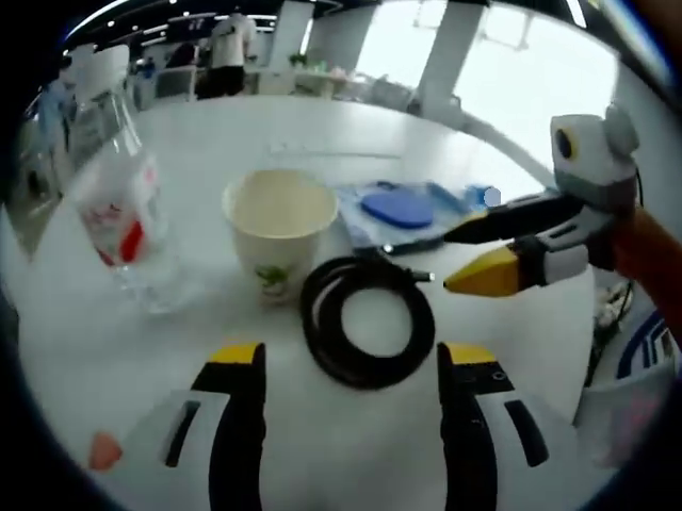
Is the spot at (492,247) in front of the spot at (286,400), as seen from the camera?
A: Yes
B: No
B: No
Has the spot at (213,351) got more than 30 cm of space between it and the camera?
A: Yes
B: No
B: No
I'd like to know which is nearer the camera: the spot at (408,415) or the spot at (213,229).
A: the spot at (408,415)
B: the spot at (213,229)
A: the spot at (408,415)
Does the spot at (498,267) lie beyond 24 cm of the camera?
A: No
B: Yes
A: No
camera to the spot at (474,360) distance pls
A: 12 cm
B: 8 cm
B: 8 cm
